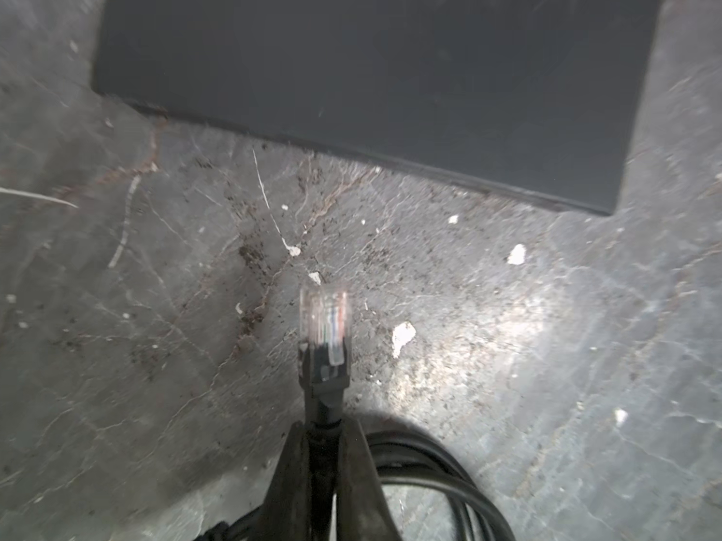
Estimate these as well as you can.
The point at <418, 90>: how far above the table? Its height is 2.5 cm.
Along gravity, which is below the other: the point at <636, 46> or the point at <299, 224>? The point at <299, 224> is lower.
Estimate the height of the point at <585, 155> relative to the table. Its height is 2.4 cm.
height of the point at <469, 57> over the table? It's 2.5 cm up.
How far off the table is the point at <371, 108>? It's 2.5 cm up.
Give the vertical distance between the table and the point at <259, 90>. It's 2.5 cm up.
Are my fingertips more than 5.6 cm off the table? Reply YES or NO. NO
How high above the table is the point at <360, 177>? Its height is 0.0 cm.
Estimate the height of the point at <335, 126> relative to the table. It's 2.5 cm up.
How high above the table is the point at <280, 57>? It's 2.5 cm up.
